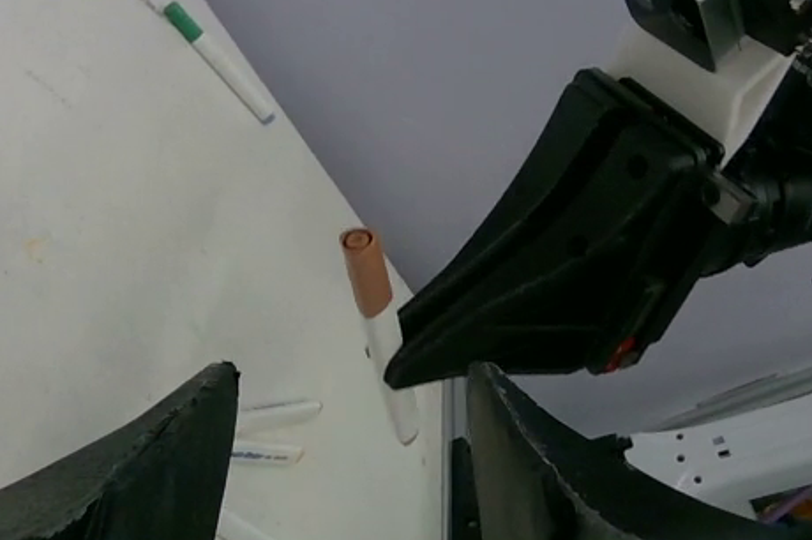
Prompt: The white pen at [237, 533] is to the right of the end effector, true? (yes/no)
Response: No

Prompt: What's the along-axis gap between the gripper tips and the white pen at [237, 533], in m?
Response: 0.045

